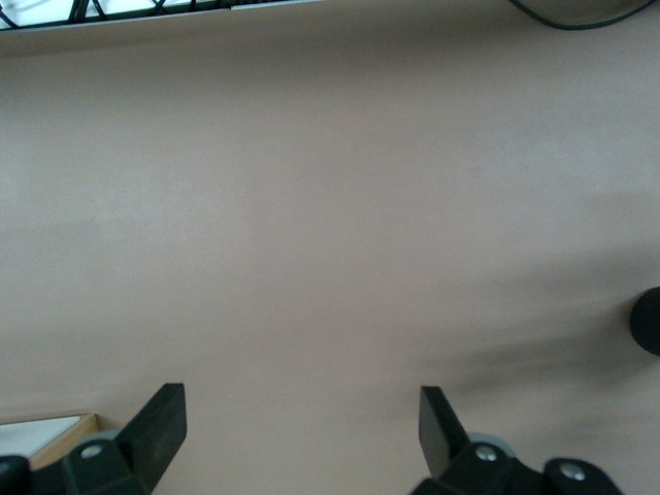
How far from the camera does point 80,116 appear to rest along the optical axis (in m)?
0.548

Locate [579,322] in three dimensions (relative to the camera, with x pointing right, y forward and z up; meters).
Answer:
(0.344, 0.552, -0.102)

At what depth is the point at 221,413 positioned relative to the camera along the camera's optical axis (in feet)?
1.862

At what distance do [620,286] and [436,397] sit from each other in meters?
0.549

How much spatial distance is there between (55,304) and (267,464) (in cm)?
38.0

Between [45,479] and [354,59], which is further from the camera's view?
[354,59]

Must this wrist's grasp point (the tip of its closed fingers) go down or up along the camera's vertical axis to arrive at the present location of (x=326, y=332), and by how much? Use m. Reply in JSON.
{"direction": "down", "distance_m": 0.057}

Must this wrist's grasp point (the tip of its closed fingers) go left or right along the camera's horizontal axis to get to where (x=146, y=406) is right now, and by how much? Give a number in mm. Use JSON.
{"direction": "left", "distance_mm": 50}

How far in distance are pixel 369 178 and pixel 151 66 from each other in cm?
33.8

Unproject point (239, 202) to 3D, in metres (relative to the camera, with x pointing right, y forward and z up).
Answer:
(-0.128, 0.551, 0.064)

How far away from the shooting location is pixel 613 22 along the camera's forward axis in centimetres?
52.5

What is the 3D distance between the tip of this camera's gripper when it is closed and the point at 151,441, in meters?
0.062

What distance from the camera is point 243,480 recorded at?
0.573 metres

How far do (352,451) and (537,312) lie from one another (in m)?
0.327

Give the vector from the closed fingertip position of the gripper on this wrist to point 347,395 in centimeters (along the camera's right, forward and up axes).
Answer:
(3.1, 39.9, -14.7)

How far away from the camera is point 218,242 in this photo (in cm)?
55.4

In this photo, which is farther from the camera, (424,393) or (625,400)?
(625,400)

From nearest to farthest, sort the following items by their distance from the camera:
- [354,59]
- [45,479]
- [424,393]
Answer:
1. [45,479]
2. [424,393]
3. [354,59]

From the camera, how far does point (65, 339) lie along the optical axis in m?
0.565

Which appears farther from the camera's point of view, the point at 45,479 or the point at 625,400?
the point at 625,400

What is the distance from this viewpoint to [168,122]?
54.7cm

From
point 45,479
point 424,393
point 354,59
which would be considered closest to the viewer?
point 45,479

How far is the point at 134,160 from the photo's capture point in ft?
1.805

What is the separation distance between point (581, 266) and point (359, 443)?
0.398 meters

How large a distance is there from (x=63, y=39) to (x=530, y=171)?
0.665 meters

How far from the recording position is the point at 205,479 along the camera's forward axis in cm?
57.3

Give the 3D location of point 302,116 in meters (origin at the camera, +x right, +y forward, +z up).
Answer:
(-0.041, 0.543, 0.181)
